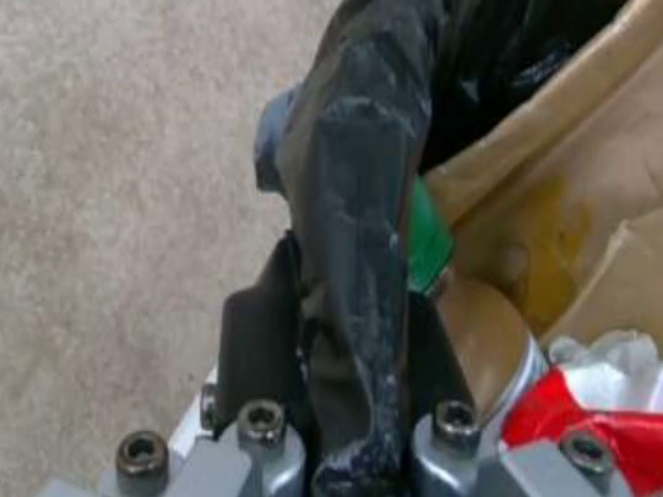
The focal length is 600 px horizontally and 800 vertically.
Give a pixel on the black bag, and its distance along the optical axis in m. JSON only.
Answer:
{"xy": [364, 211], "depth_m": 0.099}

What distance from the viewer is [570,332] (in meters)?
0.174

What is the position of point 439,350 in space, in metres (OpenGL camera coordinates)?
(0.019, -0.014, -0.111)

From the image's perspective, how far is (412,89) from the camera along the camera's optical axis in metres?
0.111

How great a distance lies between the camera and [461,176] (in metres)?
0.156

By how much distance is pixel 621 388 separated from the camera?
0.440ft

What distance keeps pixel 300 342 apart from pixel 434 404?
0.024 m

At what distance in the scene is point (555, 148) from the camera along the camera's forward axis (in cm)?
16.0

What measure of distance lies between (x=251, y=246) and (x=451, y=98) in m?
0.366

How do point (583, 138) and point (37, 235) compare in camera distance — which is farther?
point (37, 235)

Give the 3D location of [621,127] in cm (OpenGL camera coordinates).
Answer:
(7.3, 2.3, -16.1)

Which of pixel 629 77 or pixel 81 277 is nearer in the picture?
pixel 629 77

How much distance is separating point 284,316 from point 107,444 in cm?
32.6

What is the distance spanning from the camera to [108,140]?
0.451 meters

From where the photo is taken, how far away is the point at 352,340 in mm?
93

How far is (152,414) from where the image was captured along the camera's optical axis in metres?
0.414

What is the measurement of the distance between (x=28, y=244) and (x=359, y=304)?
367 mm

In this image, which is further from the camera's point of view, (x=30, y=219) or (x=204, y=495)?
(x=30, y=219)
